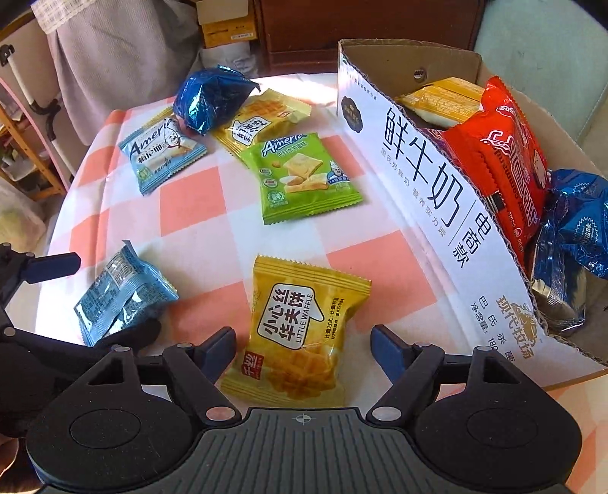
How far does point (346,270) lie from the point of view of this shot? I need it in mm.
177
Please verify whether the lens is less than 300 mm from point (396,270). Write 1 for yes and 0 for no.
1
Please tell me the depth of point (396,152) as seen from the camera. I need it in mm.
178
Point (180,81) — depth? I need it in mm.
530
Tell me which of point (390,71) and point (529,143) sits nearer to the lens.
point (529,143)
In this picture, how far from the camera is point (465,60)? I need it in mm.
222
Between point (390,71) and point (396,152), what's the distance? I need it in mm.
116
